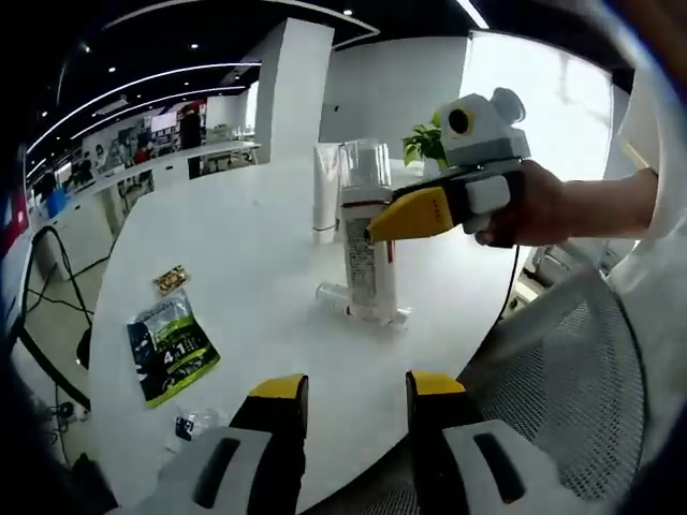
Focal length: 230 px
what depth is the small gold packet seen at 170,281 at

0.283 metres

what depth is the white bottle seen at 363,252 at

0.137 metres

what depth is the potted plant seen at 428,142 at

0.932 metres

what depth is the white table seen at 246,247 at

0.385 metres

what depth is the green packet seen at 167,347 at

0.196 metres

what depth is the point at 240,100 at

3.749 metres

